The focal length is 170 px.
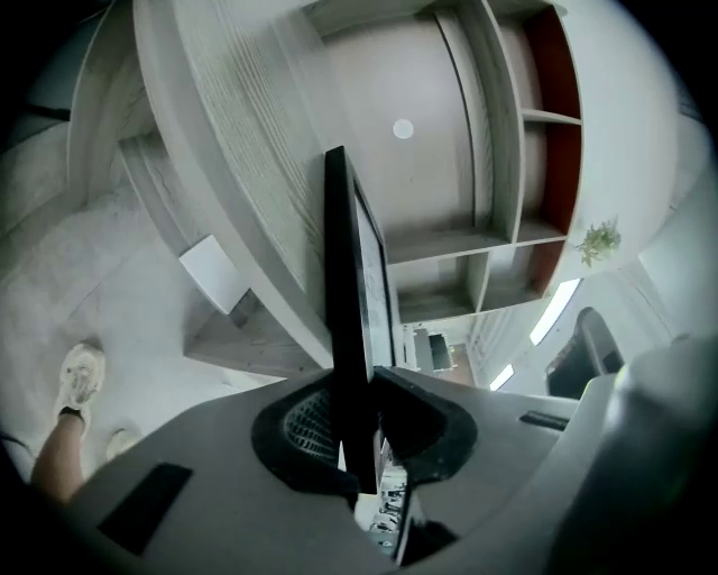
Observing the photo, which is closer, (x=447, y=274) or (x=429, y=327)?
(x=447, y=274)

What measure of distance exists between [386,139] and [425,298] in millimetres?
532

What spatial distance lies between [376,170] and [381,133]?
0.093m

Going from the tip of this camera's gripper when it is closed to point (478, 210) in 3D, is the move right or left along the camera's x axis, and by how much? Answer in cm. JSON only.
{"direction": "right", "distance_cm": 32.9}

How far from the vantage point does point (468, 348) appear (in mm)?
5086

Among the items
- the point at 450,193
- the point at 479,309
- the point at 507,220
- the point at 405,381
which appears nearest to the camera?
the point at 405,381

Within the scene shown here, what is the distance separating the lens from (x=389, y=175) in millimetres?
388

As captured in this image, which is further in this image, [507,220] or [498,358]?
[498,358]

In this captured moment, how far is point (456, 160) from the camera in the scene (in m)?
0.334

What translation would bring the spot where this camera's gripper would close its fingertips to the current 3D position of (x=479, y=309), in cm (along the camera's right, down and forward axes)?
(39.4, 2.5, 38.2)

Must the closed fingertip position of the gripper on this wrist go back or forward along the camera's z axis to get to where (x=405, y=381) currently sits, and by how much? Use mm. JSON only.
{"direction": "back", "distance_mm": 32}

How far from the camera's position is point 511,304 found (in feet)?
1.620

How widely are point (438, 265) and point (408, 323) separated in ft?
0.759

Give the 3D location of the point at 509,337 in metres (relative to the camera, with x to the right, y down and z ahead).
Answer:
(3.255, 1.116, 2.854)

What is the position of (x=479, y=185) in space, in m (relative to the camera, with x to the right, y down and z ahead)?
(0.319, -0.264, 0.354)

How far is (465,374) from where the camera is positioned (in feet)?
15.144

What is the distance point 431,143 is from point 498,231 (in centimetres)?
29.5

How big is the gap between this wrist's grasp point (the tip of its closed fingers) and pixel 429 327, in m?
3.198

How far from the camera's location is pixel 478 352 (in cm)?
447.3

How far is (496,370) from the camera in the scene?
341.4 cm

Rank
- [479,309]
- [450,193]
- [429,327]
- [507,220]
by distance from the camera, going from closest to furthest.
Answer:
[507,220] < [450,193] < [479,309] < [429,327]

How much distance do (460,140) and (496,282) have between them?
1.712ft

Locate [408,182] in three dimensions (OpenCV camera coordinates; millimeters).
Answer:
(131, -269, 393)

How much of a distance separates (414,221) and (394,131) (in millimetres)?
244

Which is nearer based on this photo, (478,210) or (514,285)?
(478,210)

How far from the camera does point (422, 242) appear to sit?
1.514 feet

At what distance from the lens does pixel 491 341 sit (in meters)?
3.668
